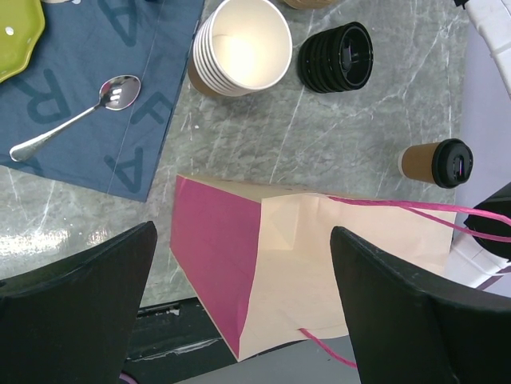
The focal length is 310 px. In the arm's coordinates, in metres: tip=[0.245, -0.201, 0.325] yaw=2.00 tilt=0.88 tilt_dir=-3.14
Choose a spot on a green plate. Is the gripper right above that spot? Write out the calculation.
Green plate: at (21, 16)
Spot straight below the gripper: (149, 185)
Gap right in the image ≈ -0.133 m
Gap up in the image ≈ 0.188 m
Image right, in the arm's axes = (cos(yaw), sin(yaw)) = (cos(2.00), sin(2.00)) = (-0.416, 0.909)
Image up, in the arm's axes = (-sin(yaw), cos(yaw)) = (-0.909, -0.416)
Move = gap right × image right + gap up × image up = -0.133 × (-0.416, 0.909) + 0.188 × (-0.909, -0.416) = (-0.116, -0.199) m
New position = tip + move = (0.245, -0.201) + (-0.116, -0.199) = (0.129, -0.400) m
Length of the move = √((-0.116)² + (-0.199)²) = 0.230 m
Lined up (within 0.02 m)? 0.230 ≥ 0.02, so no
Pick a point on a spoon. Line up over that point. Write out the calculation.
Spoon: at (120, 91)
Spot straight below the gripper: (149, 185)
Gap right in the image ≈ -0.036 m
Gap up in the image ≈ 0.119 m
Image right, in the arm's axes = (cos(yaw), sin(yaw)) = (cos(2.00), sin(2.00)) = (-0.416, 0.909)
Image up, in the arm's axes = (-sin(yaw), cos(yaw)) = (-0.909, -0.416)
Move = gap right × image right + gap up × image up = -0.036 × (-0.416, 0.909) + 0.119 × (-0.909, -0.416) = (-0.093, -0.082) m
New position = tip + move = (0.245, -0.201) + (-0.093, -0.082) = (0.152, -0.283) m
Length of the move = √((-0.093)² + (-0.082)²) = 0.124 m
Lined up before moving (within 0.02 m)? 0.124 ≥ 0.02, so no
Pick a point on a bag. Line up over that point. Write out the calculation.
Bag: at (251, 243)
Spot straight below the gripper: (149, 185)
Gap right in the image ≈ 0.029 m
Gap up in the image ≈ -0.021 m
Image right, in the arm's axes = (cos(yaw), sin(yaw)) = (cos(2.00), sin(2.00)) = (-0.416, 0.909)
Image up, in the arm's axes = (-sin(yaw), cos(yaw)) = (-0.909, -0.416)
Move = gap right × image right + gap up × image up = 0.029 × (-0.416, 0.909) + (-0.021) × (-0.909, -0.416) = (0.007, 0.035) m
New position = tip + move = (0.245, -0.201) + (0.007, 0.035) = (0.252, -0.166) m
Length of the move = √(0.007² + 0.035²) = 0.036 m
Lined up before moving (within 0.02 m)? 0.036 ≥ 0.02, so no
